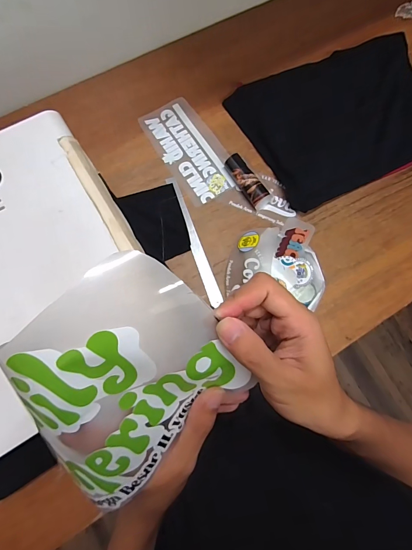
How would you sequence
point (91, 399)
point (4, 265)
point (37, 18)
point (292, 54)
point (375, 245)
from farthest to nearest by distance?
point (292, 54) → point (375, 245) → point (37, 18) → point (4, 265) → point (91, 399)

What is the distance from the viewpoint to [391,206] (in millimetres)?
804

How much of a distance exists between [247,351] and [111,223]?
0.442 metres

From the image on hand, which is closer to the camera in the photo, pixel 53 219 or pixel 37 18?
pixel 53 219

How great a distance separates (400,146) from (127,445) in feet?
2.999

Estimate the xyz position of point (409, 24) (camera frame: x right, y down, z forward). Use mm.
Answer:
(593, -730, 918)

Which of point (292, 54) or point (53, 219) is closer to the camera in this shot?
point (53, 219)

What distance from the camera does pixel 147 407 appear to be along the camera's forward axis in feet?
0.729

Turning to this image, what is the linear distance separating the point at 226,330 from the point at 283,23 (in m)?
1.011

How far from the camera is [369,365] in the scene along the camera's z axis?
1523mm

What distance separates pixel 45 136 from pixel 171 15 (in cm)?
49.4

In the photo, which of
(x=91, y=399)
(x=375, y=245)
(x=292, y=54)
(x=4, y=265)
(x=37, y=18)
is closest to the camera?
(x=91, y=399)

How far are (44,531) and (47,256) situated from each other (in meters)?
0.525

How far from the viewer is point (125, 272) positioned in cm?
18.5

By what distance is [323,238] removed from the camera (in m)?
0.780

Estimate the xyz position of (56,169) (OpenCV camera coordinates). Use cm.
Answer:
(-27.2, -19.2, 58.4)

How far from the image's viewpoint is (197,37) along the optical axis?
0.842 metres

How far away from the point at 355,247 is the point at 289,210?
17.7 centimetres

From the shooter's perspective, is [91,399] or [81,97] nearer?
[91,399]

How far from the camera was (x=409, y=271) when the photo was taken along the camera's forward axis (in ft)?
2.554

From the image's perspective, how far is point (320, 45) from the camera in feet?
2.969

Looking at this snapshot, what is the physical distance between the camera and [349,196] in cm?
79.8

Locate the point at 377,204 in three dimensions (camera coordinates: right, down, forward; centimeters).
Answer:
(42.7, -17.6, 80.4)
